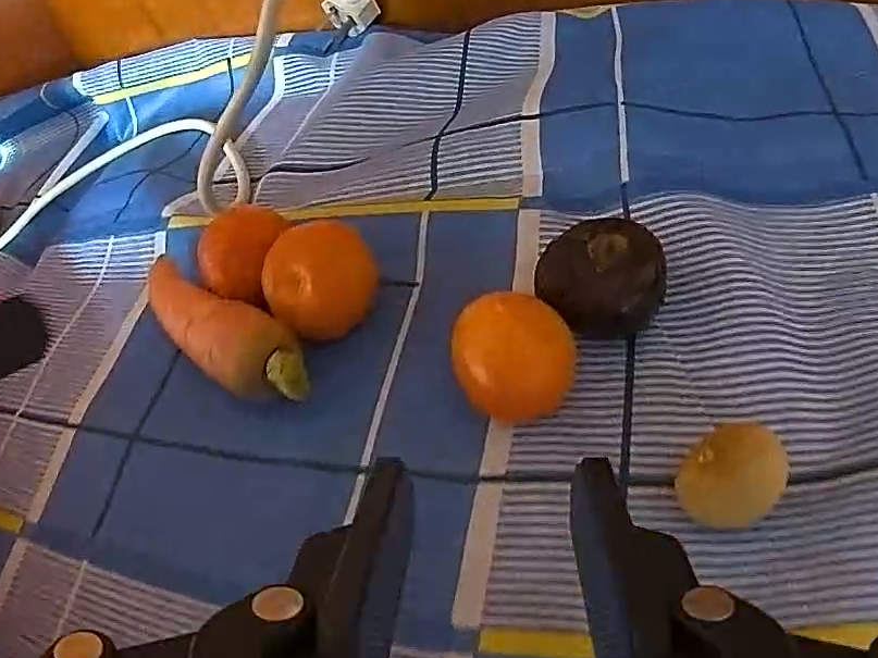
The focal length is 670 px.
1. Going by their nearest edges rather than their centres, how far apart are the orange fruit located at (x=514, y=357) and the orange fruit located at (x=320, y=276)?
Approximately 0.043 meters.
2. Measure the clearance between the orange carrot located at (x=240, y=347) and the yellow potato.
Approximately 0.113 meters.
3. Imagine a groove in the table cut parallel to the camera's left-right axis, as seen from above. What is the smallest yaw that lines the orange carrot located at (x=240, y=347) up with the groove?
Approximately 38°.
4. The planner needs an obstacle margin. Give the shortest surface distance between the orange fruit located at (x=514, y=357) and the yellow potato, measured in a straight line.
Approximately 0.039 meters.
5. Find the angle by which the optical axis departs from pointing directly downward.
Approximately 42°.
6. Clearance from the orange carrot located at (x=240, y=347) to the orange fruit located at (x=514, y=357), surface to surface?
Approximately 0.049 meters.
